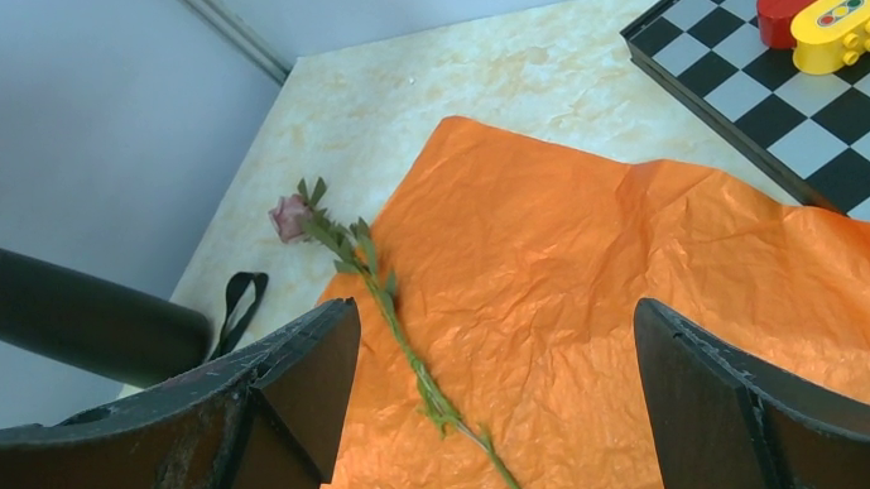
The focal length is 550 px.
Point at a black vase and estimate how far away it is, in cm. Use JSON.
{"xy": [83, 321], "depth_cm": 52.7}
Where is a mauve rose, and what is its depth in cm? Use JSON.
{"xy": [292, 211], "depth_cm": 62.1}
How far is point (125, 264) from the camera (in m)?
0.727
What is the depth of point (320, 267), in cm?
60.6
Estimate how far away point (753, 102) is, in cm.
40.5
